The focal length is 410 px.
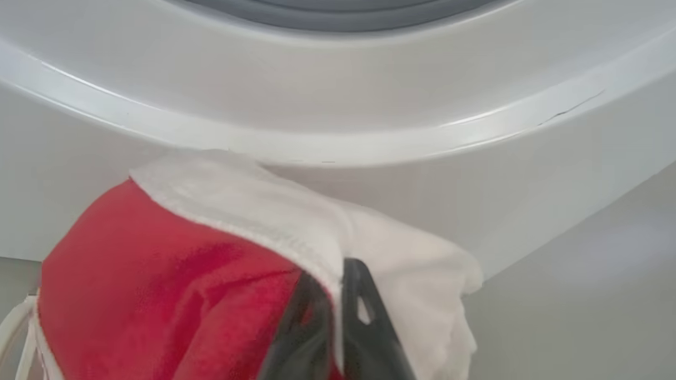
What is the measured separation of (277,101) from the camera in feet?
0.829

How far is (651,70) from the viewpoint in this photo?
22.4 centimetres

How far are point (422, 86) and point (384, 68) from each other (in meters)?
0.026

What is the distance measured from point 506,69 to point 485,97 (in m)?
0.019

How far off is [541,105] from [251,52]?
0.556 ft

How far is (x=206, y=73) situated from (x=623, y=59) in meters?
0.227

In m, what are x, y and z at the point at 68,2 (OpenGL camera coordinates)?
(-0.129, 0.090, -0.199)

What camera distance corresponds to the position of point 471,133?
0.259 meters

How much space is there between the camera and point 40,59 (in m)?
0.219

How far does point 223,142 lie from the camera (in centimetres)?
26.0

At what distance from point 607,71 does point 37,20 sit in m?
0.296

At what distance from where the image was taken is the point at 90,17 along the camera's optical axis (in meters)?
0.206

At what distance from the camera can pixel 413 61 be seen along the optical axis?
0.236 m

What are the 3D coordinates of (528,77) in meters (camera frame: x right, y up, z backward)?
(0.108, 0.064, -0.239)

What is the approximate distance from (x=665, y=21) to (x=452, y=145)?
0.122 meters

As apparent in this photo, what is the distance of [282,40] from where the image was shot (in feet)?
0.733

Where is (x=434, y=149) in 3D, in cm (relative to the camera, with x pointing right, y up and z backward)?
(6.2, 2.5, -26.4)

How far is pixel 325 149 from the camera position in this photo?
270 mm
